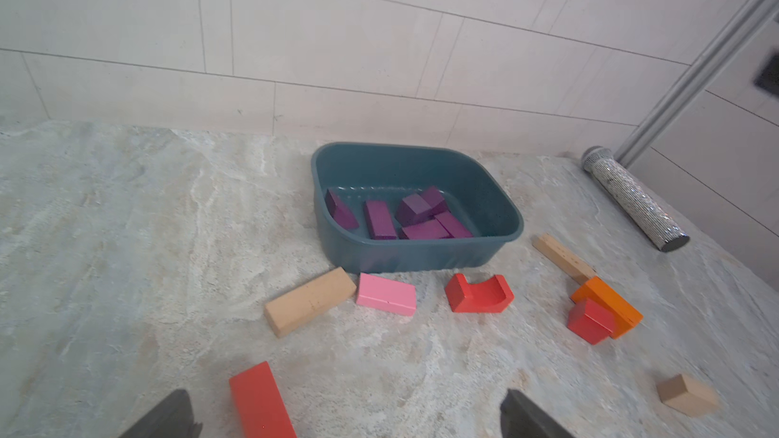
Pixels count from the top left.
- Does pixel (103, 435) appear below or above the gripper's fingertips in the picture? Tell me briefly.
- Pixel (103, 435) appears below the gripper's fingertips in the picture.
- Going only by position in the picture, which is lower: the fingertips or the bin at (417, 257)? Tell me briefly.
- The fingertips are lower in the picture.
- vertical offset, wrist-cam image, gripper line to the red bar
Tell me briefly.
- Nudge it 13.4 centimeters down.
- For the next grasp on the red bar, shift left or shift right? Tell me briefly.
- That's left.
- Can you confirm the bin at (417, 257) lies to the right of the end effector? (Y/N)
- Y
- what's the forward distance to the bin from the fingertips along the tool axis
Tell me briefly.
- Roughly 21.0 centimeters.
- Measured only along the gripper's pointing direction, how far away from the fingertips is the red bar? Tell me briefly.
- Roughly 7.7 centimeters.
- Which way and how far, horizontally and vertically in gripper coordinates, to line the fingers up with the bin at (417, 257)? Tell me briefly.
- Move the gripper 6.7 centimeters right and 10.2 centimeters down.
